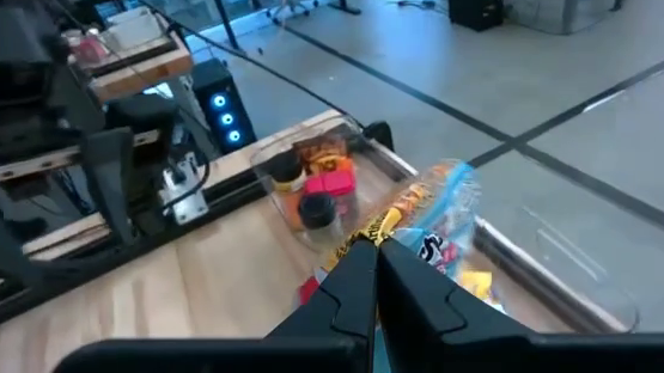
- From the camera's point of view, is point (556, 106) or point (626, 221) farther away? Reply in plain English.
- Point (556, 106), I'd say.
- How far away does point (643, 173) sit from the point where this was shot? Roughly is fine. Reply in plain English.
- 164 cm.
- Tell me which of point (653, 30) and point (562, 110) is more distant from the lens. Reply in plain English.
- The more distant is point (653, 30).
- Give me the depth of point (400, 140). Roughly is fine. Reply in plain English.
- That's 226 cm.
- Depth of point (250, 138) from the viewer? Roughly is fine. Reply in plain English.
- Roughly 249 cm.
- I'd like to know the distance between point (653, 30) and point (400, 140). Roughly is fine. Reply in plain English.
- Somewhere around 206 cm.
